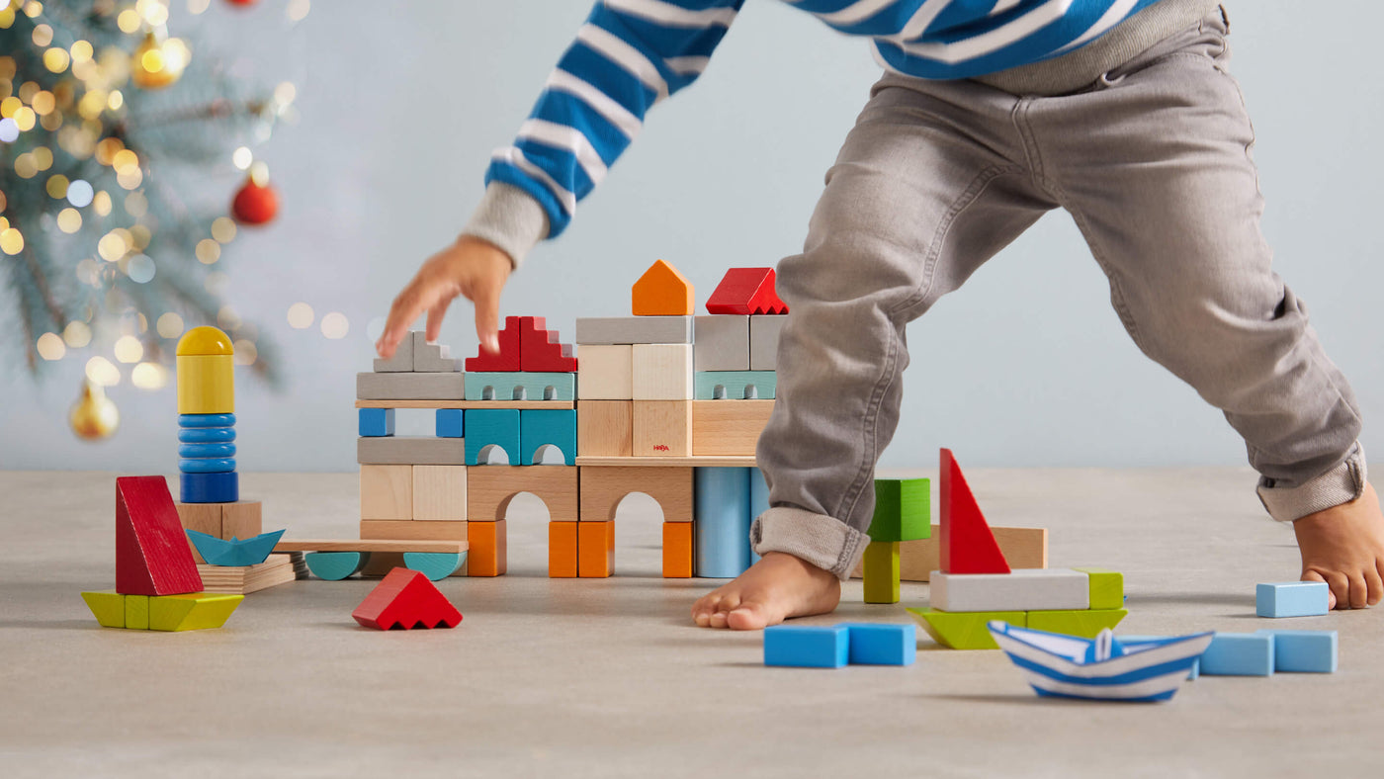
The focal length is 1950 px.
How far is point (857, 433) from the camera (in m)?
1.582
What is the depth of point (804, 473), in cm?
156.7
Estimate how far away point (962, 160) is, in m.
1.643
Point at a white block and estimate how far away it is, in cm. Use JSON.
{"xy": [1010, 591], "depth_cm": 138.0}
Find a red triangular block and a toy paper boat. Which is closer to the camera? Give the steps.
Red triangular block: pixel (965, 527), depth ≈ 140.0 cm
Toy paper boat: pixel (1100, 661), depth ≈ 117.6 cm
Depths: 117.6 < 140.0
Closer to the camera: toy paper boat
